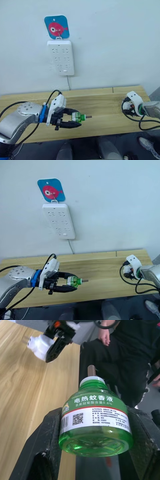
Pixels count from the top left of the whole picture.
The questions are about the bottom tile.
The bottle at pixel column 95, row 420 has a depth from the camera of 0.063 m.
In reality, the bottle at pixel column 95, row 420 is 0.038 m wide.
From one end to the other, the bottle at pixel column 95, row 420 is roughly 0.057 m.
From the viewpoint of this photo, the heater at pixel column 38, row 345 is 0.296 m away.
